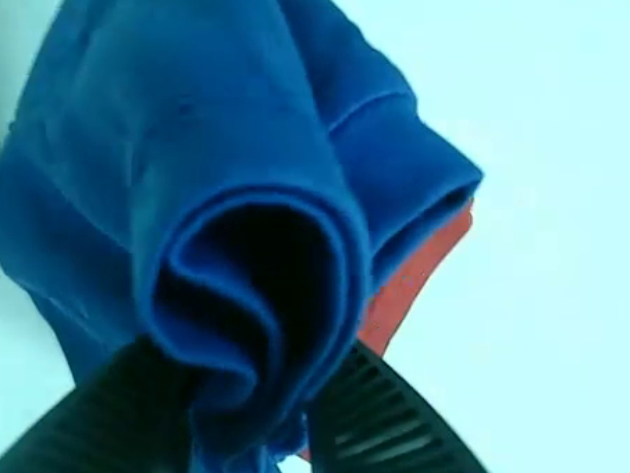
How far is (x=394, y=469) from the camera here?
8.7 centimetres

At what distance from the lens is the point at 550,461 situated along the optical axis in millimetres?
368

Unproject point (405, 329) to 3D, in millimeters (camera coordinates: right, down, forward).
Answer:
(46, 47, 325)

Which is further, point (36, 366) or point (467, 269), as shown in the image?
point (467, 269)

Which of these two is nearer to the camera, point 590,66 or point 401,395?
point 401,395

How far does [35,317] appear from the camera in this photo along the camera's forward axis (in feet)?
0.839

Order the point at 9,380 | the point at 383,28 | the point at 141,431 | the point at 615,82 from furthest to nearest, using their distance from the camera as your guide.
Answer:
1. the point at 615,82
2. the point at 383,28
3. the point at 9,380
4. the point at 141,431

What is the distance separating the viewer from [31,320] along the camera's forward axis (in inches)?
10.04

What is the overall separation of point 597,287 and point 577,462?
0.337 ft

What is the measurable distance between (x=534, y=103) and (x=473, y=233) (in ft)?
0.259

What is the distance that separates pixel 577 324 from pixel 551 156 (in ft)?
0.321

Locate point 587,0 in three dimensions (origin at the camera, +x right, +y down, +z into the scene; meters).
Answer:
(0.151, -0.131, 0.357)

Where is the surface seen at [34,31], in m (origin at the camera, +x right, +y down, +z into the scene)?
(-0.113, -0.083, 0.248)

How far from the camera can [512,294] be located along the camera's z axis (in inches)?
13.77

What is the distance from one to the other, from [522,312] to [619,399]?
9.3 cm

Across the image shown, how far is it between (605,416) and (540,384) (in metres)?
0.054

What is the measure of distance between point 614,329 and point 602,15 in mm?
179

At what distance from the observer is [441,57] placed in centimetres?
32.3

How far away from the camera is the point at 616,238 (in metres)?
0.375

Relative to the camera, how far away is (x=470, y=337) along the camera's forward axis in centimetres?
34.1

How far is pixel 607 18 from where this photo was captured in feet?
1.190

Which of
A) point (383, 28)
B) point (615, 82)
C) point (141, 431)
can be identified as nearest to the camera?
point (141, 431)
